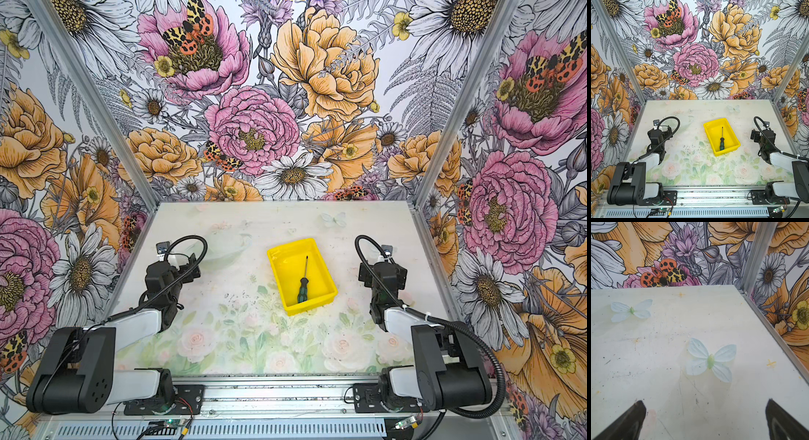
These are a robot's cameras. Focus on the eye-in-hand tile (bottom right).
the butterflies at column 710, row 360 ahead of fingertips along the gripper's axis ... 13.6 cm.
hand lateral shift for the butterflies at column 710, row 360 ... 1.3 cm right.
